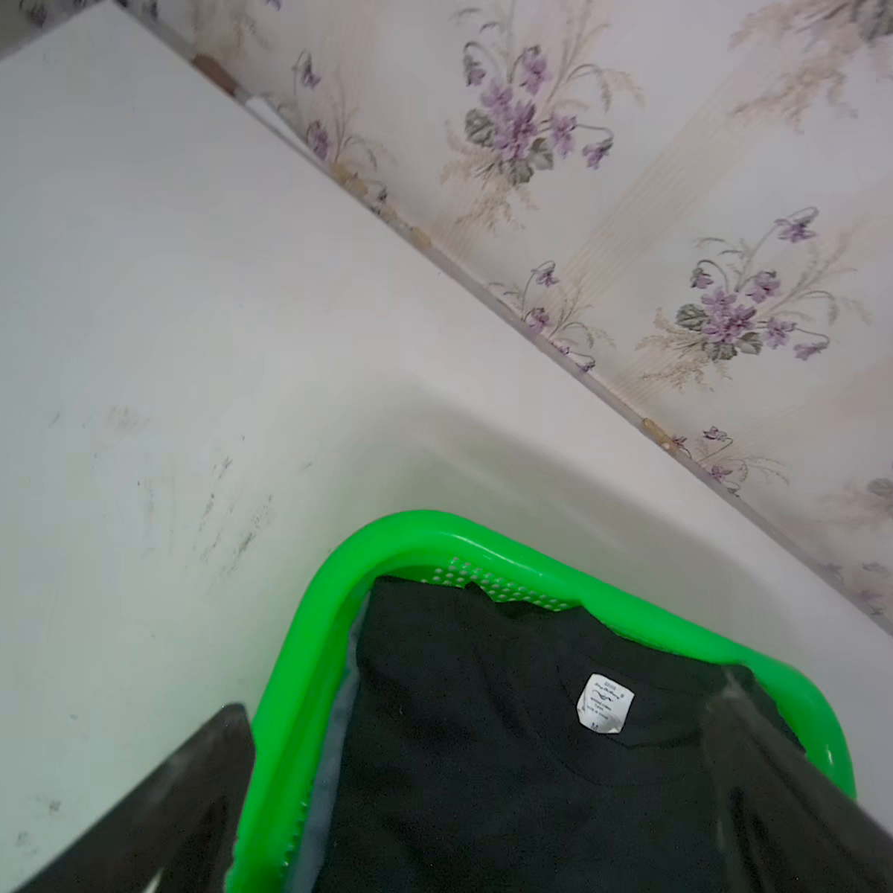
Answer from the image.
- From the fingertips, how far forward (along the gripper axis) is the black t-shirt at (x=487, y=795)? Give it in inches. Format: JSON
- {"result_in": 4.2}
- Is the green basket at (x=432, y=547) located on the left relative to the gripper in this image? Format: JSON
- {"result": true}
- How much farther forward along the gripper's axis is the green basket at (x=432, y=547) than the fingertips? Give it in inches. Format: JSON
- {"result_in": 5.8}
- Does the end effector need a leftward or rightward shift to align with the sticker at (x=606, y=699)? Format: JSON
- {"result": "right"}
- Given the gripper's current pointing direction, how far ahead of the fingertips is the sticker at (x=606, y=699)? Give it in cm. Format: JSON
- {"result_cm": 15.5}
